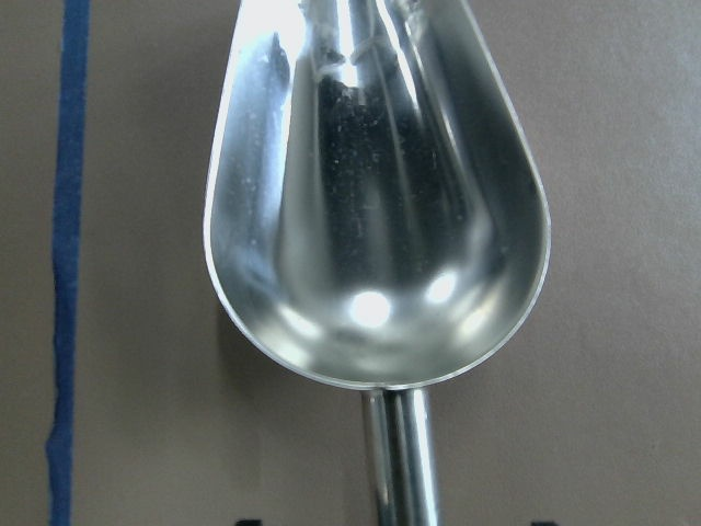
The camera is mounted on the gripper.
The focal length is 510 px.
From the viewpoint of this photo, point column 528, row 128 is 19.5 centimetres away.
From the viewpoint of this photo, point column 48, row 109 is 18.7 centimetres away.
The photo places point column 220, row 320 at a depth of 18.3 centimetres.
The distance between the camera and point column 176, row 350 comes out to 18.1 centimetres.
